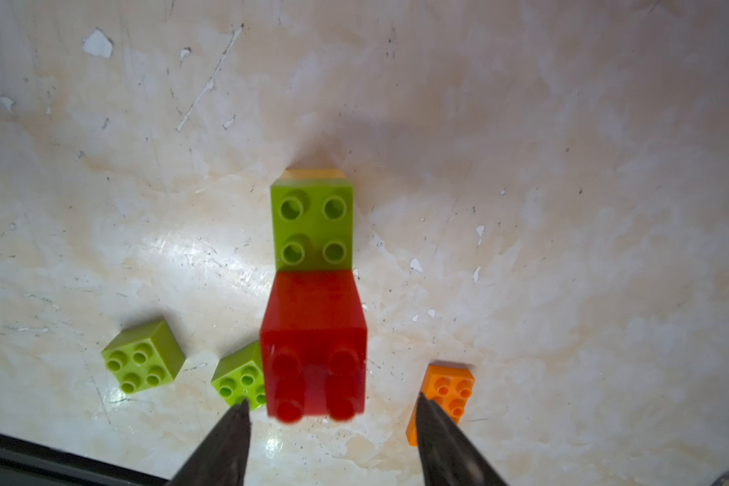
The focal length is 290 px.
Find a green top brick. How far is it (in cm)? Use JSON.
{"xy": [311, 195], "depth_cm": 11.0}
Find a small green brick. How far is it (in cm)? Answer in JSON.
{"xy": [143, 355], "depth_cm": 17.3}
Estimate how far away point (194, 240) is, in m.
0.17
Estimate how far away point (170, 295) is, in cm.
18.4
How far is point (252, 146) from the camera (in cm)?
15.9
